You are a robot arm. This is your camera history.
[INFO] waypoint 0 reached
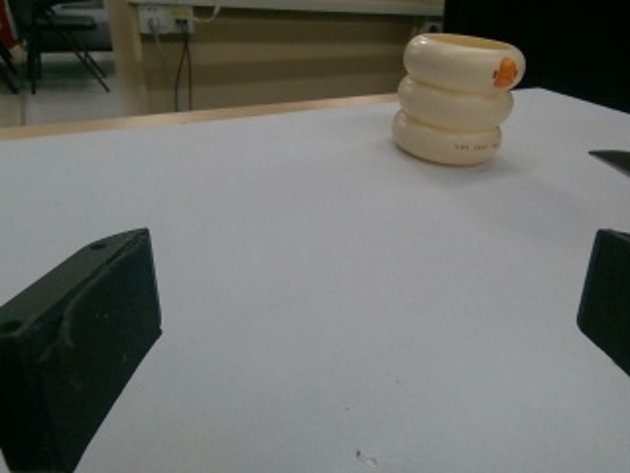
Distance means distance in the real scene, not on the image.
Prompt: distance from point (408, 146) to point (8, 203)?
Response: 31.4 cm

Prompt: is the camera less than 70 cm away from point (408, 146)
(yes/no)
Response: yes

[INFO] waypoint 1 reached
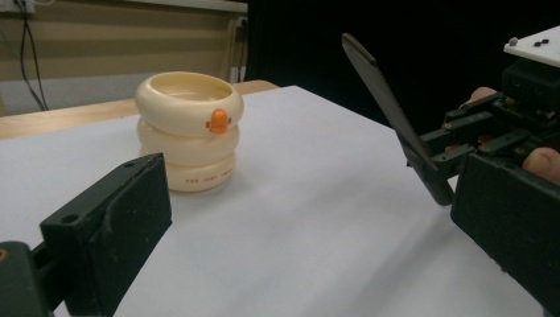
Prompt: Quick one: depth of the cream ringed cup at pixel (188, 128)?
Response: 25.4 cm

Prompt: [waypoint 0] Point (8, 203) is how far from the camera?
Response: 28.5 cm

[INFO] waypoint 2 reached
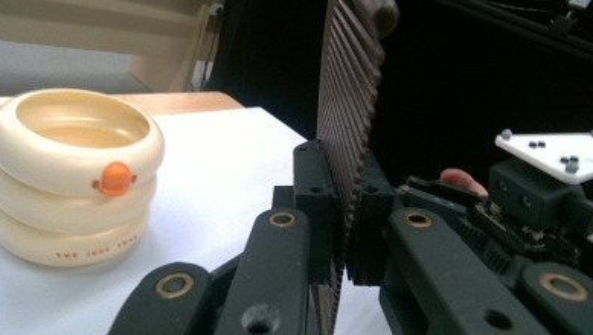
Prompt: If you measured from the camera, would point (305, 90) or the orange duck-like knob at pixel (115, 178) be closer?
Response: the orange duck-like knob at pixel (115, 178)

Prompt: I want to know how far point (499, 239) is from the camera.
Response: 21.4 cm

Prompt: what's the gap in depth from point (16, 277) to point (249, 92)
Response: 130.7 cm

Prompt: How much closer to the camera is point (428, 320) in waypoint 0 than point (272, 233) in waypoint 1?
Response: 6.1 cm

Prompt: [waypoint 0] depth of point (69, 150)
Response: 36.2 cm

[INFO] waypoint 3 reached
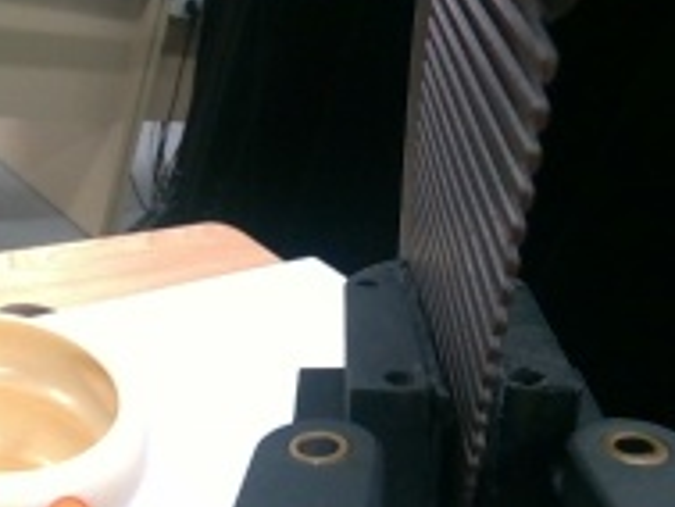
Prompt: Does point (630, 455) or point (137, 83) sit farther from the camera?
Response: point (137, 83)

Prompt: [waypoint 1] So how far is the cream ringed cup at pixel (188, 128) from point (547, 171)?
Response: 28.5 cm

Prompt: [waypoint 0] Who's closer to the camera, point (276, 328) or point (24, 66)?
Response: point (276, 328)

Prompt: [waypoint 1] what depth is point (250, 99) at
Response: 55.3 cm

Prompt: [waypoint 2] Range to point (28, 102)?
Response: 21.6 cm

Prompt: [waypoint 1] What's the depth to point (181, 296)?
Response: 20.8 cm

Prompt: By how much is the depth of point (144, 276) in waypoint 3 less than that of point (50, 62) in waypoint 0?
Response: 292.2 cm

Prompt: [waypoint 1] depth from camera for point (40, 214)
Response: 24.4 cm

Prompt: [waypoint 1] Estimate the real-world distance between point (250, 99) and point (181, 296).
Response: 40.6 cm

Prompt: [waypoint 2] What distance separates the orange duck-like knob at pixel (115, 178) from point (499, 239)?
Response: 24.6 cm

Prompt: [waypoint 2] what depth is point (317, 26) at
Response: 126.6 cm

